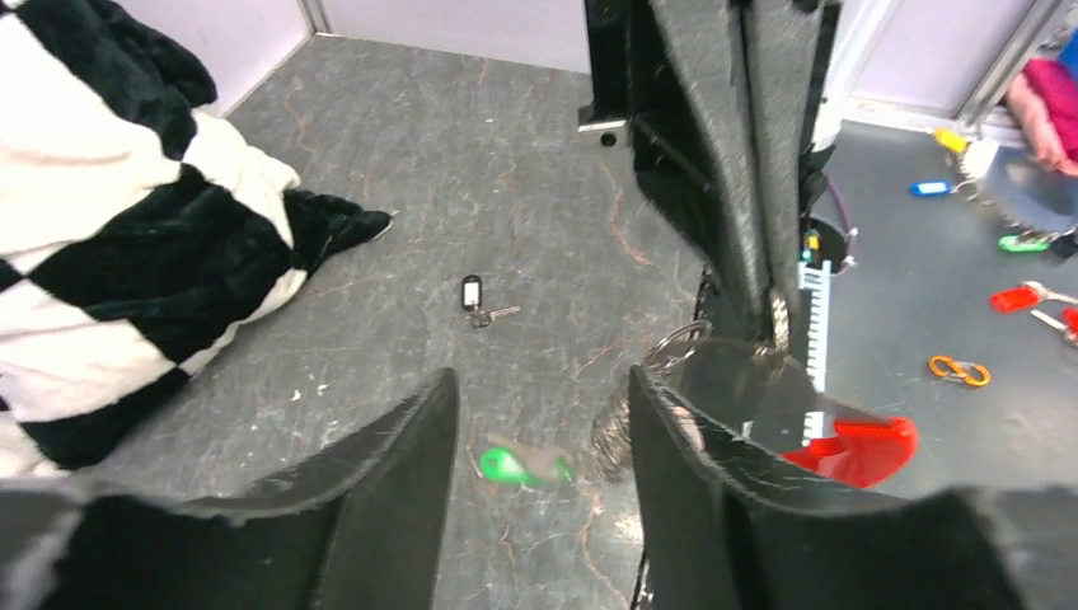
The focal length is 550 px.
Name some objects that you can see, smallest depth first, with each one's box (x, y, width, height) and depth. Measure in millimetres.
1. black and white checkered blanket: [0, 0, 392, 469]; 442 mm
2. green key tag: [479, 447, 93, 41]; 485 mm
3. orange carabiner: [928, 355, 64, 33]; 517 mm
4. red plastic object: [989, 286, 51, 27]; 564 mm
5. silver key: [469, 306, 52, 22]; 576 mm
6. black key fob: [460, 274, 23, 39]; 586 mm
7. green key tag: [998, 235, 52, 18]; 603 mm
8. blue key tag: [910, 180, 43, 18]; 656 mm
9. yellow key tag: [933, 128, 36, 26]; 700 mm
10. pink cloth: [1004, 74, 74, 103]; 713 mm

